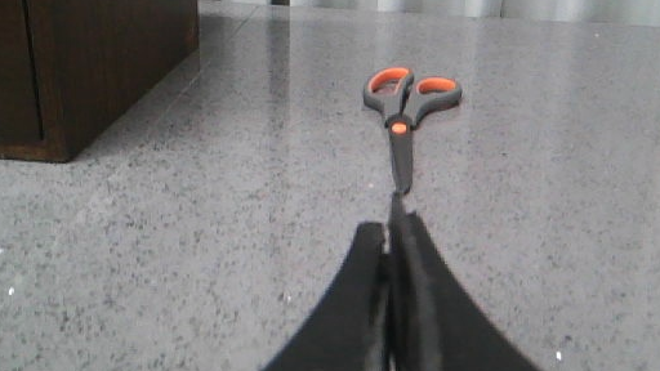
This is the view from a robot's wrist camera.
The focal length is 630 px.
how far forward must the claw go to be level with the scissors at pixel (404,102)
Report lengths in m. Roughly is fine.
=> Around 0.36 meters to go.
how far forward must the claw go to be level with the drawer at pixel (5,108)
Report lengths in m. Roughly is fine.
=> Around 0.23 meters to go.
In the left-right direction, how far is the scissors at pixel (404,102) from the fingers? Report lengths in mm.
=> Approximately 12 millimeters right.
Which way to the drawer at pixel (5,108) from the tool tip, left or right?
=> Left, no doubt.
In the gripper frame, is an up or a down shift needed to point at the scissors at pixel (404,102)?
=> Move down.
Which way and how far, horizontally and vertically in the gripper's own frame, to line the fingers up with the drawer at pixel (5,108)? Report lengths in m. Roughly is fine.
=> It's 0.21 meters left and 0.06 meters down.
